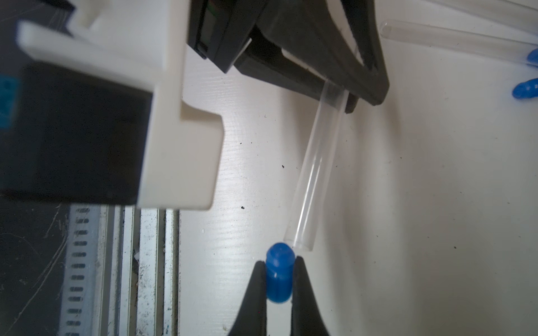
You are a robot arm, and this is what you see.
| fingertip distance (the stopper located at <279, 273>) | 1.1 cm |
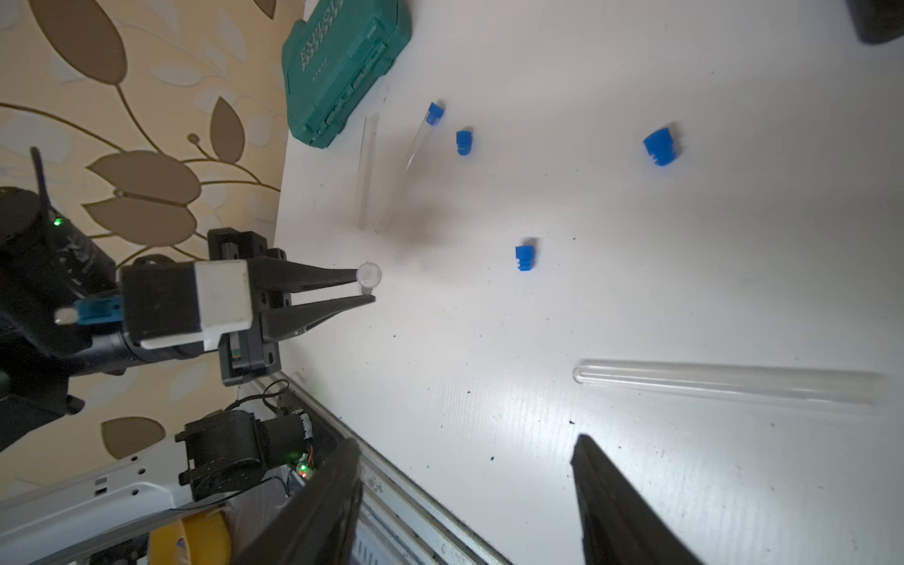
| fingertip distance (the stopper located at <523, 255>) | 20.4 cm |
